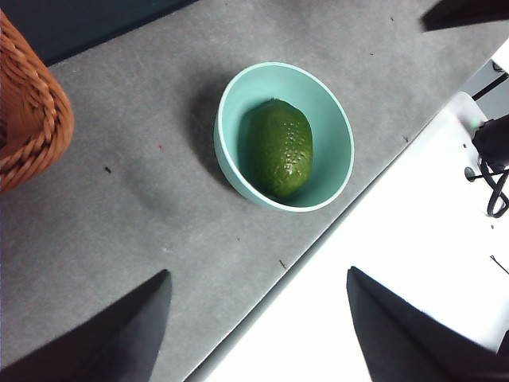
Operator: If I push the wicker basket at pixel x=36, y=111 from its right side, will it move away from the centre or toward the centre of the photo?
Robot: away from the centre
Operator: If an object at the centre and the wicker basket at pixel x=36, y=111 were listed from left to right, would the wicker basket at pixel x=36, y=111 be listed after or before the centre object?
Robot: before
